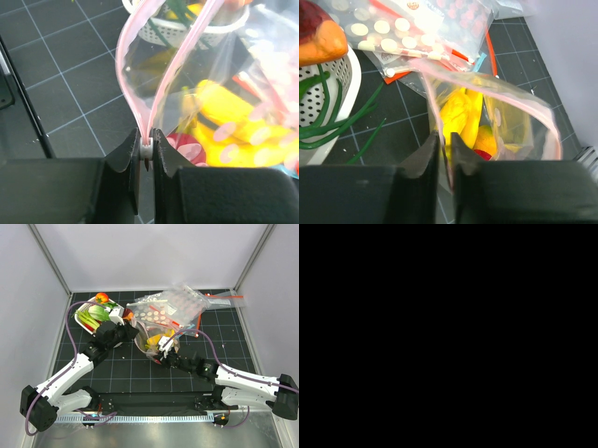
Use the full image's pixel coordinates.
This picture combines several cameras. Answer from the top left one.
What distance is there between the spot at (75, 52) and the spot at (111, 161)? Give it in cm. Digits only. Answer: 36.1
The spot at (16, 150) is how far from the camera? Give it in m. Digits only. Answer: 0.300
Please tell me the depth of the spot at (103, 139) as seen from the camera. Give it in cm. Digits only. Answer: 31.9
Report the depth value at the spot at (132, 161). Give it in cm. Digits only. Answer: 8.1
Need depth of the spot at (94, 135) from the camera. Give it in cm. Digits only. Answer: 32.0
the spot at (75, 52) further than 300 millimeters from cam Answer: yes
